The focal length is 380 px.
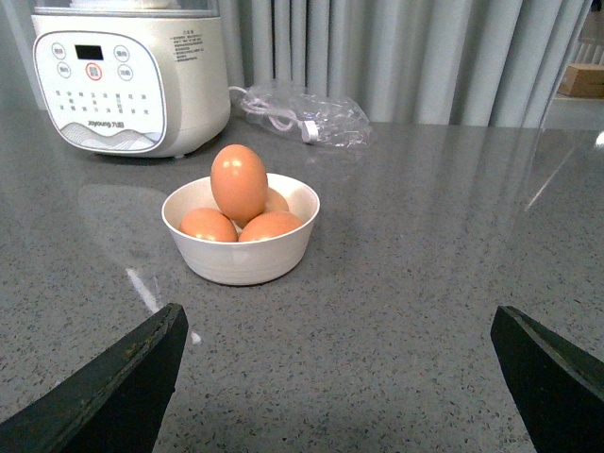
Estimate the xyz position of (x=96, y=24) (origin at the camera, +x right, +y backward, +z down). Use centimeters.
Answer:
(-21.3, -38.4, -21.4)

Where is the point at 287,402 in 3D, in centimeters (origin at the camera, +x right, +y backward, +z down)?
(-0.8, -19.5, 8.9)

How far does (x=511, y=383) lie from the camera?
0.305 ft

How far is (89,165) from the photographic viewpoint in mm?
468

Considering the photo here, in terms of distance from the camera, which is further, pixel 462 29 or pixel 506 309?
pixel 462 29

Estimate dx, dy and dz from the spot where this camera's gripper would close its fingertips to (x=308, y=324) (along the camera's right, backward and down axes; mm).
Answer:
(-4, -143, 38)

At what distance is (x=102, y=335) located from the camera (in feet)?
0.758

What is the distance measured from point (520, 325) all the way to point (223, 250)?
0.604 ft

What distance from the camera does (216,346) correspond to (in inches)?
8.88

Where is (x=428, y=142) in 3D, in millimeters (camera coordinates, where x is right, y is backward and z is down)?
(198, -589, -140)

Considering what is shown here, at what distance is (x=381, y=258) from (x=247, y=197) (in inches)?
4.75

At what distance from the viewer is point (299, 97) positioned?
1.908 feet

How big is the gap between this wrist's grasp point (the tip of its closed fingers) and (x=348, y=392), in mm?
121

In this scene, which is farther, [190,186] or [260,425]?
[190,186]

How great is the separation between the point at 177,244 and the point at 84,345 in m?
0.084

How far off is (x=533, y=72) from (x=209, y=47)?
524 mm

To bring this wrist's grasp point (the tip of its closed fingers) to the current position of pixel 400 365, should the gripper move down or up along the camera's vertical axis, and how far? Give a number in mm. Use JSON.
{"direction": "down", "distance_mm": 55}

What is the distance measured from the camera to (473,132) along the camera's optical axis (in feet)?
2.093

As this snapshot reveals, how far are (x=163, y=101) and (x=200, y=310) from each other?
0.895ft

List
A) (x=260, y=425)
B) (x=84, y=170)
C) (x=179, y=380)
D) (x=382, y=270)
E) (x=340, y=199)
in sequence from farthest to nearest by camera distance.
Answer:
1. (x=84, y=170)
2. (x=340, y=199)
3. (x=382, y=270)
4. (x=179, y=380)
5. (x=260, y=425)

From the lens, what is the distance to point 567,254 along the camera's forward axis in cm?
32.2

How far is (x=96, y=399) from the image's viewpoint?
65 mm

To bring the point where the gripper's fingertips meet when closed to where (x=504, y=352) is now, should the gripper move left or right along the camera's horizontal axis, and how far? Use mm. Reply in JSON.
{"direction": "right", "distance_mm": 44}

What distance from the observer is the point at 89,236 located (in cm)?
33.0

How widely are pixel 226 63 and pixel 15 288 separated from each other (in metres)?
0.509

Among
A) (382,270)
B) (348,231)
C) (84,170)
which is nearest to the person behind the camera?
(382,270)
